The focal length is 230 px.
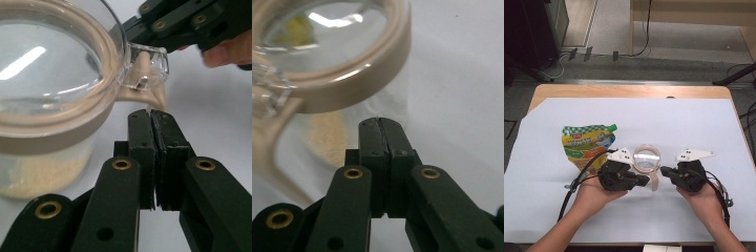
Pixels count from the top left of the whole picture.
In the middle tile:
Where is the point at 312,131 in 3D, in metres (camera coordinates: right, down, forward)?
(-0.050, 0.004, 0.169)

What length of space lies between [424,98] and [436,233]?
0.133 m

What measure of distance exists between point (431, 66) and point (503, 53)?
0.188 ft

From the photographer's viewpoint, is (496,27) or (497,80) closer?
(497,80)

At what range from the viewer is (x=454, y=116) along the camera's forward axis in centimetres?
16.7

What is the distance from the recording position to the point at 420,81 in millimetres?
187

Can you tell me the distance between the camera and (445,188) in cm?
6.6

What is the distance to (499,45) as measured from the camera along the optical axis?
196 millimetres

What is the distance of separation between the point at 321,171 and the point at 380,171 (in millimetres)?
89

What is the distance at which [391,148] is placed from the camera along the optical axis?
0.082 m

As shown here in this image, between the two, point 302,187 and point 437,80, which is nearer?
point 302,187

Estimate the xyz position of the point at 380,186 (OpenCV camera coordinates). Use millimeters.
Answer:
(1, 21, 79)

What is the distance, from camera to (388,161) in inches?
3.13

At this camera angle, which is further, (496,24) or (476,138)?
(496,24)

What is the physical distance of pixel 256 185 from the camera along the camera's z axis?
156 millimetres

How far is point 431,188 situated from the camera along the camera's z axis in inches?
2.60

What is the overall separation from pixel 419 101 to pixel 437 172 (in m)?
0.109
